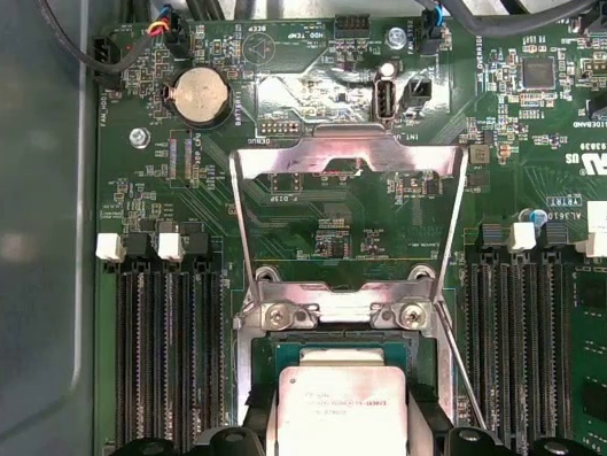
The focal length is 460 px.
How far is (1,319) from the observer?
0.124 m

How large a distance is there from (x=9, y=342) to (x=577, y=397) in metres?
0.175

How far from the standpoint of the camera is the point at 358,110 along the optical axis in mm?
165

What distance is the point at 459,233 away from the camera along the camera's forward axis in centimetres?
16.0

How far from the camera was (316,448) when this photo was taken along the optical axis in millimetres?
152

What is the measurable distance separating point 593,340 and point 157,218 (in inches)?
6.01

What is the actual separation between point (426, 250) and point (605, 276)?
5.5 centimetres

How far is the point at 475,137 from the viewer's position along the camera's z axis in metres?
0.163

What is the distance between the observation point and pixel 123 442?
6.36 inches

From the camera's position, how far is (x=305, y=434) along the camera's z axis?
152 millimetres

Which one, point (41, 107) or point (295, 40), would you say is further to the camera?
point (295, 40)

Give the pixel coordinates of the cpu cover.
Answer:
[347, 144]

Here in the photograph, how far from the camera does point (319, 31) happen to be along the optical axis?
0.167 m

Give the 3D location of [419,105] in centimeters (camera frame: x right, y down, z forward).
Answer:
(4.2, -4.4, 16.3)

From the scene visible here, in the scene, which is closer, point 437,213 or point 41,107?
point 41,107

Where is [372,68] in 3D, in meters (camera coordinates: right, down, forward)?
(0.025, -0.058, 0.166)

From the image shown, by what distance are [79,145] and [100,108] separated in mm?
17
